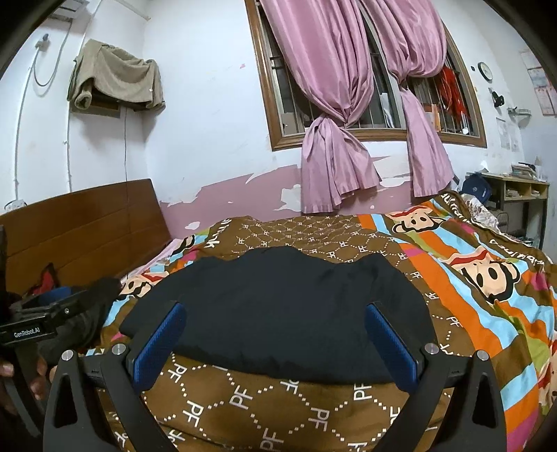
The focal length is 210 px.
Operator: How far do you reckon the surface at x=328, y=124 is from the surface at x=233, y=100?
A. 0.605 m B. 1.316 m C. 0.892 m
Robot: A
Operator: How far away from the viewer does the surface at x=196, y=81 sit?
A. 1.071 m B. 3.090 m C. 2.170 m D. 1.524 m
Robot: A
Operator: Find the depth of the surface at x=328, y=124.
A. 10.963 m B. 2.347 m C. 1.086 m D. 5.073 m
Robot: C
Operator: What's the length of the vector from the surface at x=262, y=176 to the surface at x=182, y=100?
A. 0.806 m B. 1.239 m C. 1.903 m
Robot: A
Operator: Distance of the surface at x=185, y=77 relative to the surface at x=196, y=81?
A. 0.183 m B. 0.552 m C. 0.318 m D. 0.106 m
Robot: D
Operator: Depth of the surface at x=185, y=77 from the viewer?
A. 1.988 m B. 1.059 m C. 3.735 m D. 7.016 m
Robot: B
